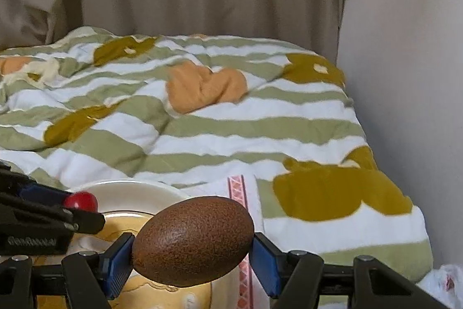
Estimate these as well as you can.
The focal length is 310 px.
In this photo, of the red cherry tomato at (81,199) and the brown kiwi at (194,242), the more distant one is the red cherry tomato.
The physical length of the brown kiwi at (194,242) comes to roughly 54 millimetres.
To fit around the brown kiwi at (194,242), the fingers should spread 37 millimetres.
